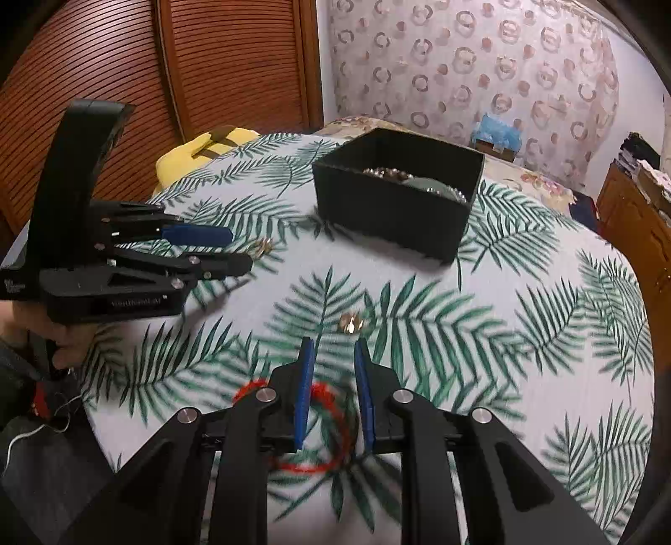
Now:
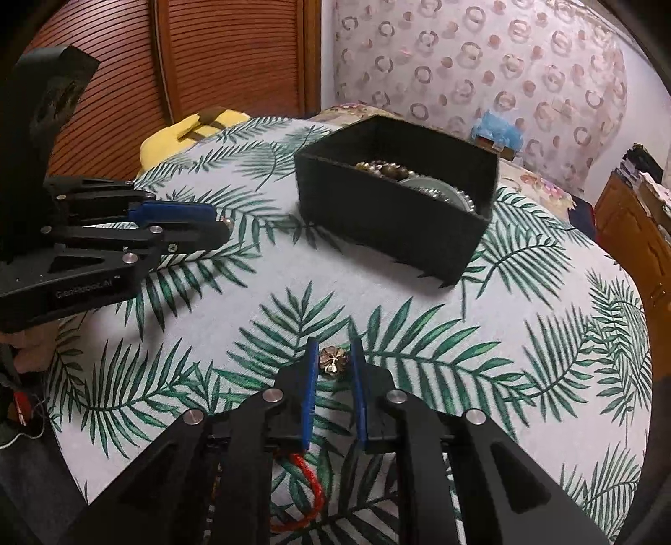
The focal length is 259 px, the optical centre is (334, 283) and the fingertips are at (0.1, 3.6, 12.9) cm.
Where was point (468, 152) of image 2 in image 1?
[460, 154]
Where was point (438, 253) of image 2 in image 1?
[435, 238]
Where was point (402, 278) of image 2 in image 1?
[407, 260]
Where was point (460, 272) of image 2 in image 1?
[454, 252]
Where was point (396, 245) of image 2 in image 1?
[400, 234]
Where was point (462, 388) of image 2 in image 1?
[463, 344]
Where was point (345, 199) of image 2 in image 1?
[356, 199]
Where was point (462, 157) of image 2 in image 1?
[455, 159]
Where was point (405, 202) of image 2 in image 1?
[405, 199]
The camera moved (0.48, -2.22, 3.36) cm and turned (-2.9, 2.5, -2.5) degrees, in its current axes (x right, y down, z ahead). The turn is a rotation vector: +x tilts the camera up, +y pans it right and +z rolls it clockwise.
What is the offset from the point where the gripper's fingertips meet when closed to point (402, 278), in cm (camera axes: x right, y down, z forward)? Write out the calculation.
In image 1: (407, 260)
Lens distortion: small
Without the rotation = (407, 260) rotated by (2.9, -2.5, 2.5) degrees = (397, 250)
Parallax in y = 250 - 278 = -28 px
Pixels from centre = 250 - 283 = -33 px
Depth = (focal length * move down - pixels from centre * move ahead) / parallax = (259 * (-2.22) - (-33) * 3.36) / (-28) = (-574.98 - (-110.88)) / (-28) = -464.1 / (-28) = 16.6 cm
Right of the camera = (x - centre x) * depth / focal length = (402 - 334) * 16.6 / 259 = 4.4 cm
Down from the camera = (y - centre y) * depth / focal length = (278 - 283) * 16.6 / 259 = -0.3 cm
From the fingertips = (right, down, depth) - fingertips = (4.4, -0.3, 16.6) - (0.1, 3.6, 12.9) = (4.3, -3.9, 3.7) cm
Would the fingertips close on that exact spot? no
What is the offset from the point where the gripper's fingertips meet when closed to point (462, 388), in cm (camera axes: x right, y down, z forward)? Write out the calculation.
In image 1: (463, 344)
Lens distortion: too large to triangulate
Depth ≈ 11.8 cm
Right of the camera ≈ 6.9 cm
Down from the camera ≈ 5.6 cm
From the fingertips = (right, down, depth) - fingertips = (6.9, 5.6, 11.8) - (0.1, 3.6, 12.9) = (6.8, 2.0, -1.1) cm
Would the fingertips close on that exact spot? no
